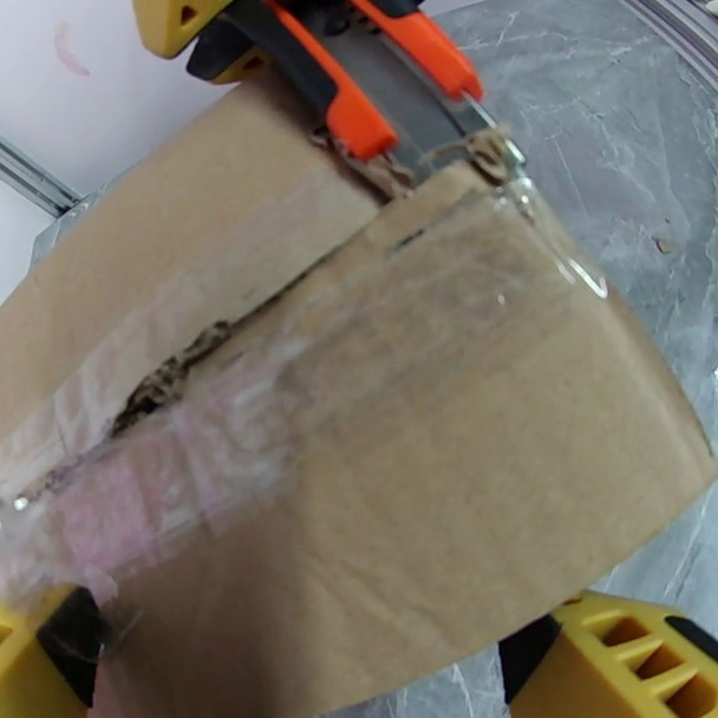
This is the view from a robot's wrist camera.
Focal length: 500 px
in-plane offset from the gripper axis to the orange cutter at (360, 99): Right: 0.01 m / up: 0.09 m.
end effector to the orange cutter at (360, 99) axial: 0.04 m.
